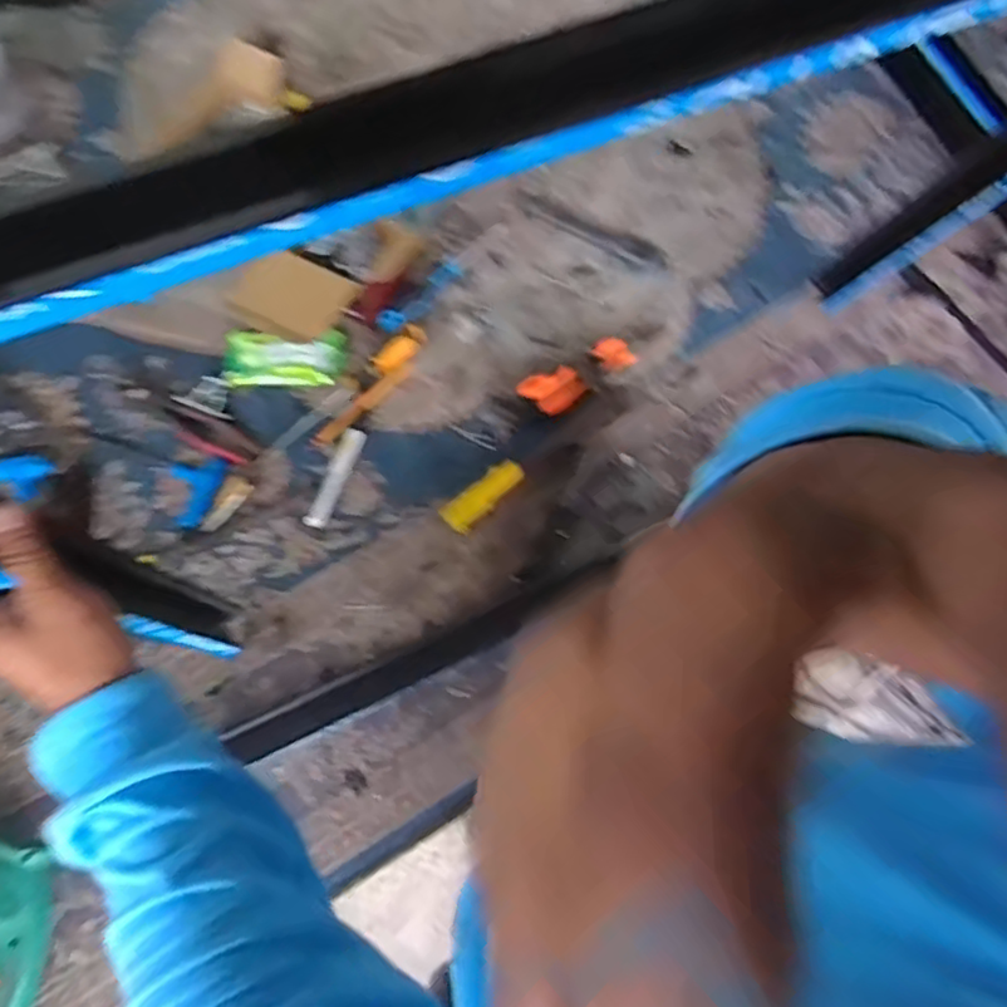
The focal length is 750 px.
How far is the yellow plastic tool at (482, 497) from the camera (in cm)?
79.8
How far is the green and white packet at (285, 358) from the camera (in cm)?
86.6
